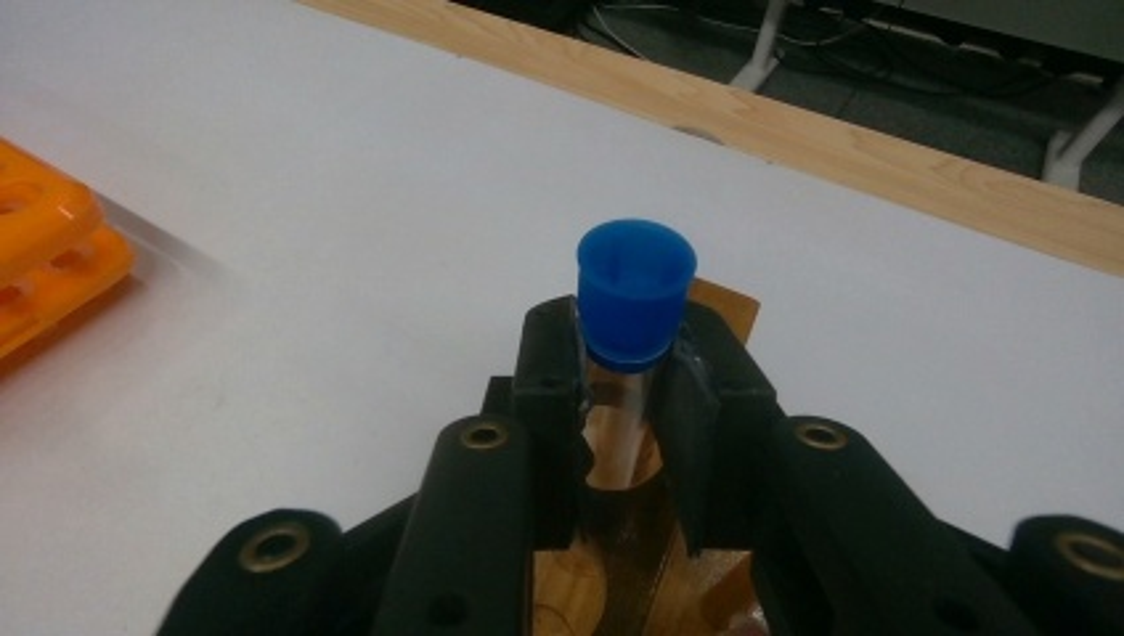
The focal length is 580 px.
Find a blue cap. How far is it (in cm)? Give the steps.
Location: (634, 255)
Edge pixels: (579, 296), (685, 296)
Size in the image = 685 − 579 = 106 px
Actual size ≈ 1.3 cm
Depth = focal length × actual size ÷ size in the image = 580 × 1.3 ÷ 106 = 7.1 cm
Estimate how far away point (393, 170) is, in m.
0.29
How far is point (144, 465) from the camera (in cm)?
18.8
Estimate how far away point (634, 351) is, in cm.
7.7
